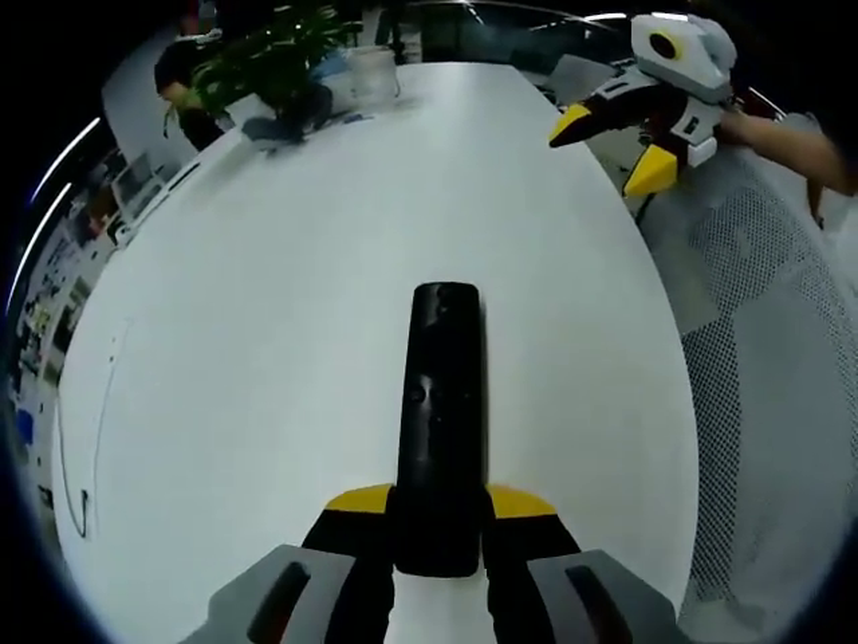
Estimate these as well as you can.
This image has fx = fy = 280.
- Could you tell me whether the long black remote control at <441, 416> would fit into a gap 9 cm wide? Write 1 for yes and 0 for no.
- 1
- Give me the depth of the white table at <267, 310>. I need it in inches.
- 6.9 in
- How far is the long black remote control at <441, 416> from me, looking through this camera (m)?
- 0.115 m
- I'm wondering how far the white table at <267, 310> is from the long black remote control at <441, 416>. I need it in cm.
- 15.0 cm
